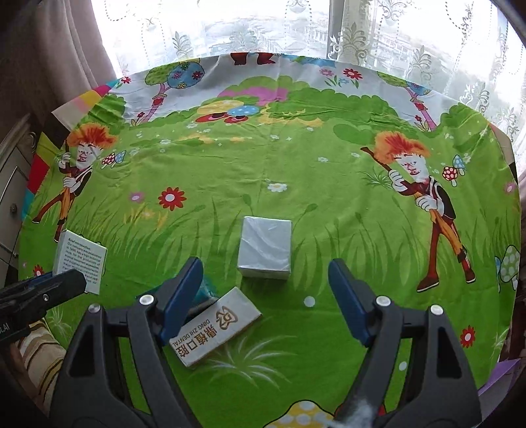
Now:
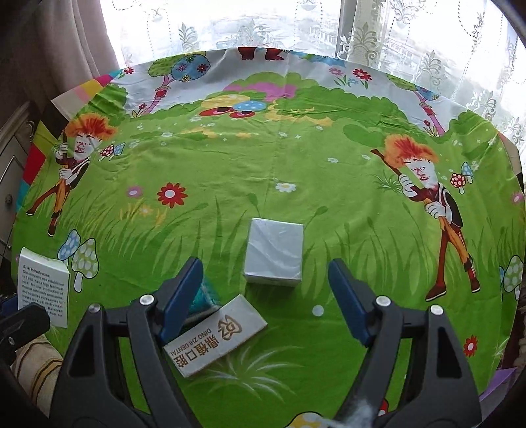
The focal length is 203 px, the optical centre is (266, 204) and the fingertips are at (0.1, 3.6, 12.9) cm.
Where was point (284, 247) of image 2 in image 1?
[274, 242]
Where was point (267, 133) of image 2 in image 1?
[260, 137]
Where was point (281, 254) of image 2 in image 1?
[272, 248]
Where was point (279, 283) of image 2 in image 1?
[271, 275]
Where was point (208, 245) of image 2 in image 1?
[206, 244]
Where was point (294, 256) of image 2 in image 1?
[283, 249]
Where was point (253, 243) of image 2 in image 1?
[246, 239]
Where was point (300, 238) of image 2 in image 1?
[289, 233]
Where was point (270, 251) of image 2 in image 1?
[261, 246]
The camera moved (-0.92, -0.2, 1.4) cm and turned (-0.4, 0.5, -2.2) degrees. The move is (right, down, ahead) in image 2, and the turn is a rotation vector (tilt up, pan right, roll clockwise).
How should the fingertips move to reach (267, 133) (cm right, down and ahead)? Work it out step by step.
Match in image 1: (260, 137)
Lens distortion: small
With the camera's turn undone = (260, 137) rotated by (0.4, -0.5, 2.2) degrees = (261, 135)
Shift in x = 261 - 267 = -6 px, too small to triangulate
Depth ≈ 26.6 cm
Right of the camera ≈ 0.2 cm
Down from the camera ≈ -9.7 cm
Offset = (right, down, depth) - fingertips = (0.2, -9.7, 26.6) - (0.1, 3.6, 12.9) = (0.1, -13.3, 13.7) cm
Would closing now pinch that exact spot? no
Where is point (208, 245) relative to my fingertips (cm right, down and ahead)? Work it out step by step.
Match in image 1: (206, 244)
Lens distortion: small
With the camera's turn undone = (206, 244) rotated by (0.4, -0.5, 2.2) degrees = (203, 240)
Shift in x = 203 - 208 = -5 px, too small to triangulate
Depth ≈ 17.6 cm
Right of the camera ≈ -5.2 cm
Down from the camera ≈ 3.7 cm
Offset = (right, down, depth) - fingertips = (-5.2, 3.7, 17.6) - (0.1, 3.6, 12.9) = (-5.3, 0.1, 4.7) cm
Would closing now pinch that exact spot? no
